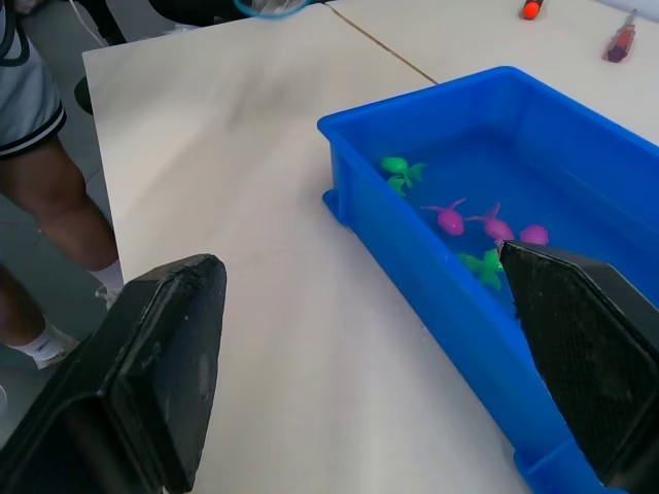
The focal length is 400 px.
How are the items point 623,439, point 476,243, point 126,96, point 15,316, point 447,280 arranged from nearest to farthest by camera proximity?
1. point 623,439
2. point 447,280
3. point 476,243
4. point 126,96
5. point 15,316

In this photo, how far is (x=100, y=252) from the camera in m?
0.91

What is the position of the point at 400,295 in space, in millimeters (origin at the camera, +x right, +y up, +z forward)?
(49, -38, 288)

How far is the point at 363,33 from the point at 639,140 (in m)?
0.43

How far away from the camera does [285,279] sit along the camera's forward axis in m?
0.30

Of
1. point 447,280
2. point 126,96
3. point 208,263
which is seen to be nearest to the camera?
point 208,263

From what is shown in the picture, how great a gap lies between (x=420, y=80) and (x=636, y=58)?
288 mm

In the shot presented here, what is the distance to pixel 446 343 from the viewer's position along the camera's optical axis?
0.828 feet

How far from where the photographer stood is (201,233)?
34.1cm

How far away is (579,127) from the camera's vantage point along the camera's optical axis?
12.60 inches

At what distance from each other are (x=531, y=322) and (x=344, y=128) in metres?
0.25

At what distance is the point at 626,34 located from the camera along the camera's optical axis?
54.9cm

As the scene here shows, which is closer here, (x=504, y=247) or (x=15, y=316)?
(x=504, y=247)

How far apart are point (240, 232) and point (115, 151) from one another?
0.649 ft

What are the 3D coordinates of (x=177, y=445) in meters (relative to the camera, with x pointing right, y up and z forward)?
(-0.024, -0.032, 0.063)

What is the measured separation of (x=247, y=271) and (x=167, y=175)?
15.7 cm

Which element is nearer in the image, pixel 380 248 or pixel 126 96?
pixel 380 248

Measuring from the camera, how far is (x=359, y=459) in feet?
0.72

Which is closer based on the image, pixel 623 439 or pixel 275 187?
pixel 623 439

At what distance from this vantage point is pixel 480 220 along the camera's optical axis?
312mm

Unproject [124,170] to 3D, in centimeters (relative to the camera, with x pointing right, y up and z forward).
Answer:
(-20.7, 7.2, 40.6)

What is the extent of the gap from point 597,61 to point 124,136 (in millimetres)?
592

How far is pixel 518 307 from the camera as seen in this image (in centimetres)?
9.2
